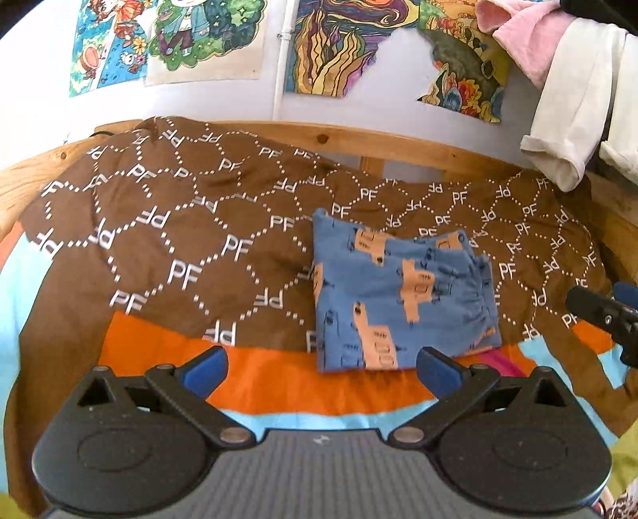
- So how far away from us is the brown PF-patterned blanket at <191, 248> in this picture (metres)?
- 0.29 m from the camera.
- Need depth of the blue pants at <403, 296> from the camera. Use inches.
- Close to 13 in.
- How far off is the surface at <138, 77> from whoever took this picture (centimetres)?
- Around 45 cm.
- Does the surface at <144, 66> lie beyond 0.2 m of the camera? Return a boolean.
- true
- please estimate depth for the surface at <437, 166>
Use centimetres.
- Maybe 57 cm.
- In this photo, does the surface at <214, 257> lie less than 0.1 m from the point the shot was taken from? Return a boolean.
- false
